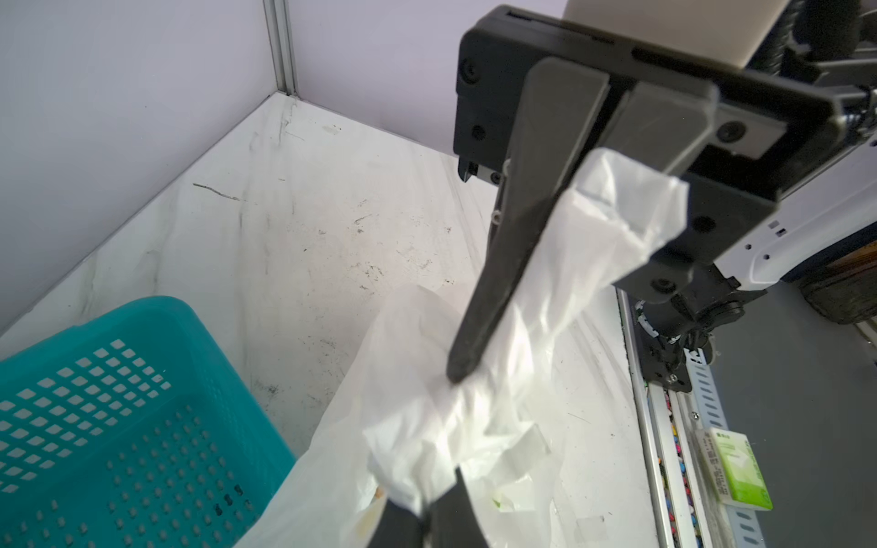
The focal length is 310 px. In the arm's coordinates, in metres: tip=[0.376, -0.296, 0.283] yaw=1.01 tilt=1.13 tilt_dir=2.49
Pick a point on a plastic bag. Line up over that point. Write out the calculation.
Plastic bag: at (403, 427)
Going straight down, the gripper lands at: (378, 501)
Offset right in the image ≈ -0.011 m, after correcting for the viewing angle (in raw pixels, the point is right of the landing spot)
Offset up in the image ≈ 0.000 m
Image right, in the arm's axes = (cos(yaw), sin(yaw)) = (cos(1.01), sin(1.01)) = (0.532, 0.847)
Image up, in the arm's axes = (-sin(yaw), cos(yaw)) = (-0.847, 0.532)
Move = offset right × image right + offset up × image up = -0.011 × (0.532, 0.847) + 0.000 × (-0.847, 0.532) = (-0.006, -0.009) m
Goal = tip + move = (0.376, -0.296) + (-0.006, -0.009) = (0.370, -0.305) m
Distance to move = √((-0.006)² + (-0.009)²) = 0.011 m
Already lined up (within 0.02 m)? 0.011 < 0.02, so yes
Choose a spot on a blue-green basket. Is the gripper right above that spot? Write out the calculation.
Blue-green basket: at (144, 453)
Going straight down, the gripper lands at: (378, 501)
Offset right in the image ≈ -0.213 m
Offset up in the image ≈ 0.034 m
Image right, in the arm's axes = (cos(yaw), sin(yaw)) = (cos(1.01), sin(1.01)) = (0.532, 0.847)
Image up, in the arm's axes = (-sin(yaw), cos(yaw)) = (-0.847, 0.532)
Move = offset right × image right + offset up × image up = -0.213 × (0.532, 0.847) + 0.034 × (-0.847, 0.532) = (-0.142, -0.162) m
Goal = tip + move = (0.376, -0.296) + (-0.142, -0.162) = (0.234, -0.458) m
Distance to move = √((-0.142)² + (-0.162)²) = 0.215 m
Lined up (within 0.02 m)? 0.215 ≥ 0.02, so no
